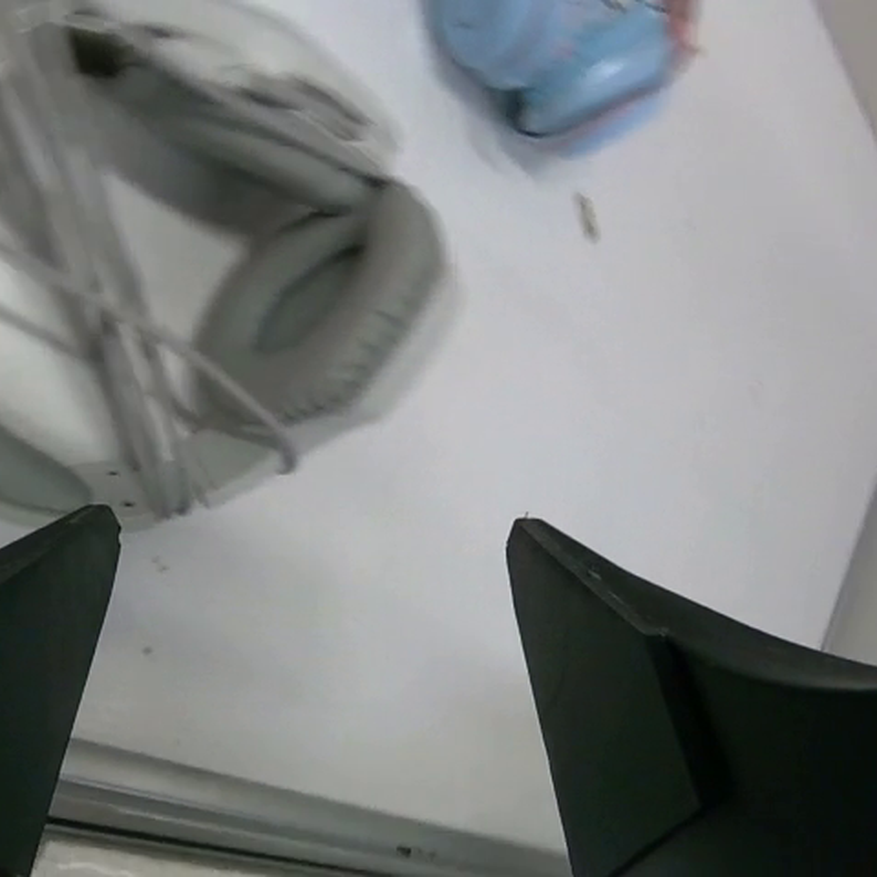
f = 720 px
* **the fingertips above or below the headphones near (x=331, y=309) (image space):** below
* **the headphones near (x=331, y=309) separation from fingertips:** 13.3 cm
